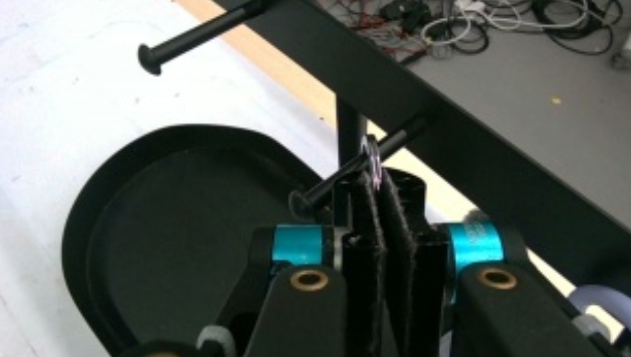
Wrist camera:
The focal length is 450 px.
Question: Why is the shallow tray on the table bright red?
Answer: The tray isn't red; it is black.

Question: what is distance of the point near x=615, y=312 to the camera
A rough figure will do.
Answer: 9 cm

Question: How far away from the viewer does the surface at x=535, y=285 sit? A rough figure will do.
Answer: 7 cm

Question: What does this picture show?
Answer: A robot gripper with black jaws and teal parts holds a small metal ring near a black rack with pegs, with a black tray on a white surface and tangled cables on the floor behind.

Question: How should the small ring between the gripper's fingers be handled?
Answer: Keep a steady grip on it and move slowly, since it is thin and could slip out or catch on the nearby peg.

